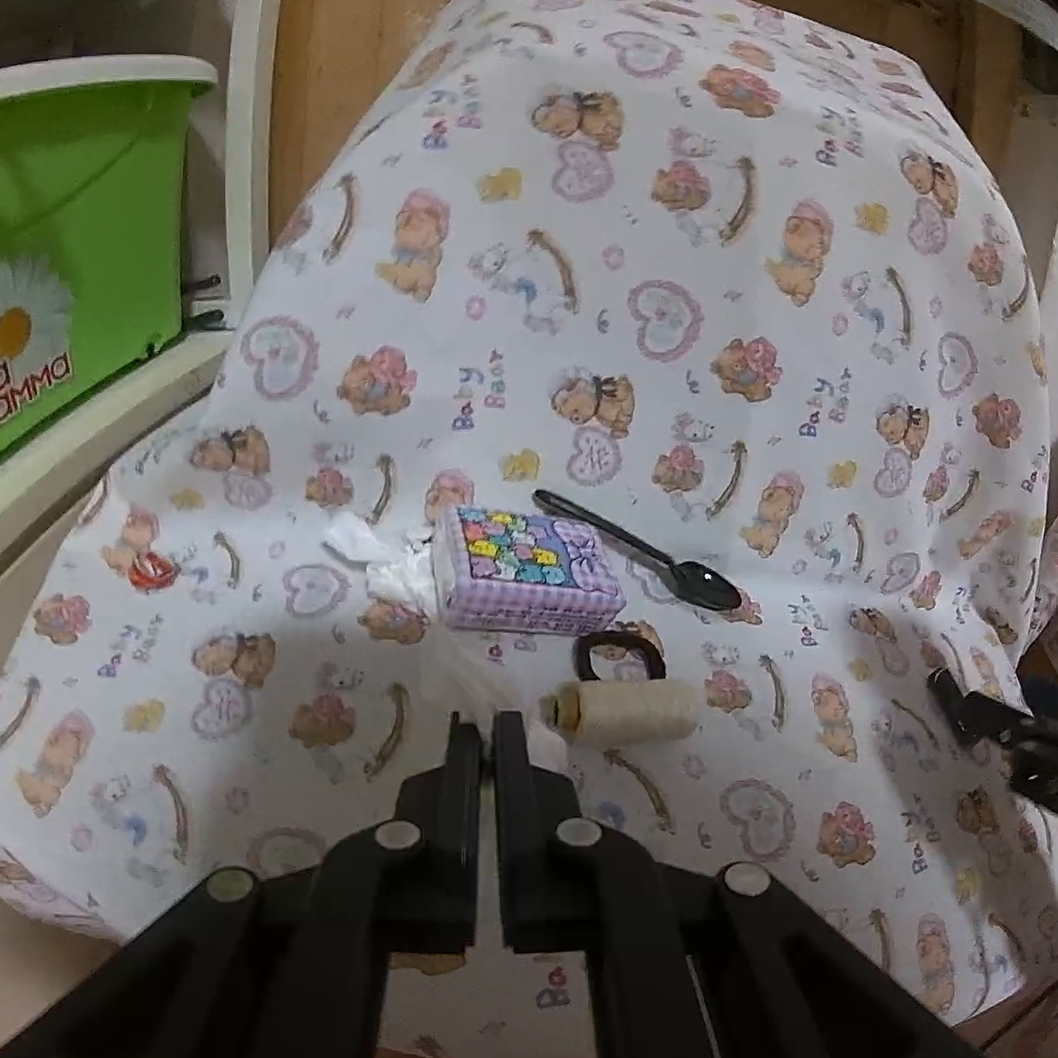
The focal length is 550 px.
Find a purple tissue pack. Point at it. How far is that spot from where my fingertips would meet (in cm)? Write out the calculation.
Where the fingertips would meet: at (482, 727), depth ≈ 13.1 cm
Purple tissue pack: at (529, 570), depth ≈ 21.2 cm
Ahead = object depth - fingertip depth = 21.2 - 13.1 = 8.1 cm
Right of the fingertips ≈ 1.8 cm
Down from the fingertips ≈ -4.1 cm
Distance = √(ahead² + right² + down²) = √(8.1² + 1.8² + (-4.1)²) = 9.3 cm
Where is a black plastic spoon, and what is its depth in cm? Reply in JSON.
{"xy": [704, 586], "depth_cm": 25.9}
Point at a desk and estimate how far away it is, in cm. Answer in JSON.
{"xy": [666, 282], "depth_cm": 19.6}
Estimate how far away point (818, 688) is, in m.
0.225
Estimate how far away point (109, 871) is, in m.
0.135
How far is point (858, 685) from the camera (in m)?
0.227
